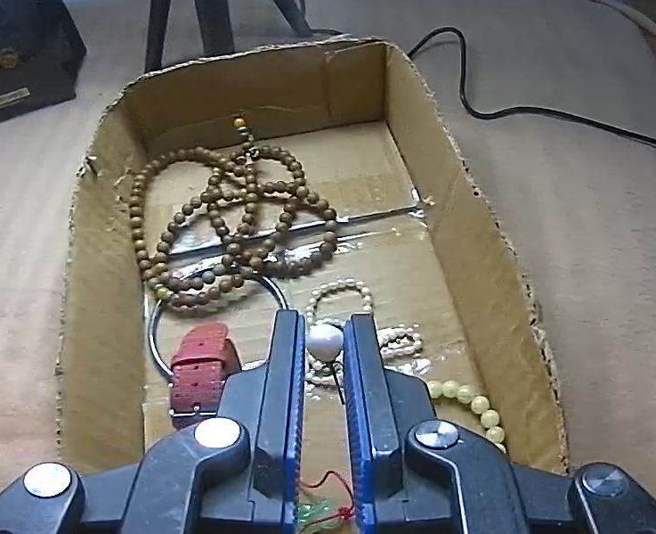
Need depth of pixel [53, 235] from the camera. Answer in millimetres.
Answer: Depth: 309 millimetres.
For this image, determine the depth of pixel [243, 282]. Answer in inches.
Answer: The depth is 10.9 inches.
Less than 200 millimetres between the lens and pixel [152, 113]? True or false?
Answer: False.
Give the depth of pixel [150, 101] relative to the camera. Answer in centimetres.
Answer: The depth is 29.7 centimetres.
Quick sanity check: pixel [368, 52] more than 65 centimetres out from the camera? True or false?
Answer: False.
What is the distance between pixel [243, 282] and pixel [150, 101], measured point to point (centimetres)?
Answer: 12.1 centimetres
